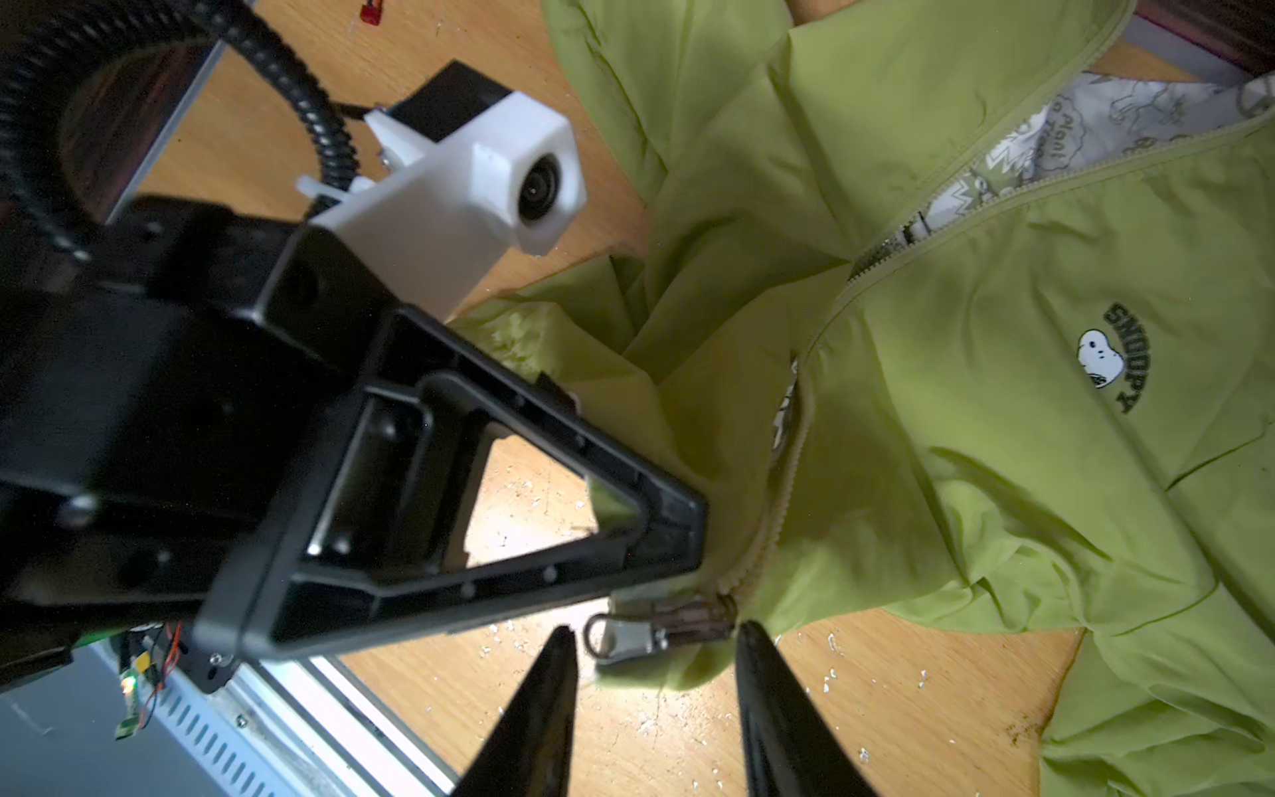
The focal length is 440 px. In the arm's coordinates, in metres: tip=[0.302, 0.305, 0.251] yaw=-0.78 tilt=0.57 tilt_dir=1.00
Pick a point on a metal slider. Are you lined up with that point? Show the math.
Metal slider: pixel (697, 621)
Going straight down, the gripper lands at: (645, 647)
Offset right in the image ≈ 0.011 m
Offset up in the image ≈ 0.006 m
Image right, in the arm's axes = (cos(yaw), sin(yaw)) = (cos(-0.78), sin(-0.78)) = (0.711, -0.703)
Image up, in the arm's axes = (-sin(yaw), cos(yaw)) = (0.703, 0.711)
Move = offset right × image right + offset up × image up = 0.011 × (0.711, -0.703) + 0.006 × (0.703, 0.711) = (0.012, -0.003) m
Goal = tip + move = (0.302, 0.305) + (0.012, -0.003) = (0.314, 0.302) m
Length of the move = √(0.012² + (-0.003)²) = 0.012 m
Lined up (within 0.02 m)? 0.012 < 0.02, so yes
